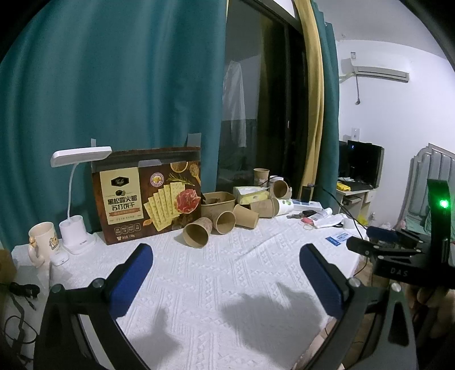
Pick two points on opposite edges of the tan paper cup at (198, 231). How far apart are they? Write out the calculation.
Physical size ≈ 7.3 cm
Edges: (184, 227), (208, 235)
Size in pixels = √((208 - 184)² + (235 - 227)²) = 25 px
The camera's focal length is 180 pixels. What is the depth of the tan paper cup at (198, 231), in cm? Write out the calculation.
Distance from the camera = focal length × physical size / size in pixels = 180 × 7.3 / 25 = 52.6 cm
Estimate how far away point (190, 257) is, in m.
0.420
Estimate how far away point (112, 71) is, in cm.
35.4
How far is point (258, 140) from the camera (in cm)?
138.9
